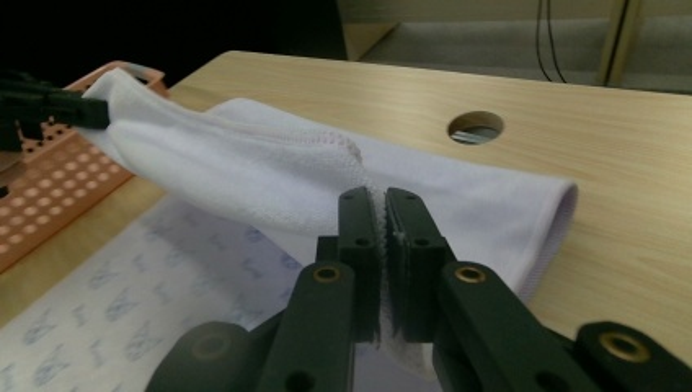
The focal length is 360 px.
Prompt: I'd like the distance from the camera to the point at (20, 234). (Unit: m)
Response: 0.381

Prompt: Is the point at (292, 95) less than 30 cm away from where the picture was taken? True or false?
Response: false

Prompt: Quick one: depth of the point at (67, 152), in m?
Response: 0.387

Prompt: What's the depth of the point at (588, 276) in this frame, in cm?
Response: 20.3

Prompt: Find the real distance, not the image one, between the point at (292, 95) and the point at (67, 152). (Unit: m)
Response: 0.265

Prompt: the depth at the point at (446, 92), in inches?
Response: 14.7

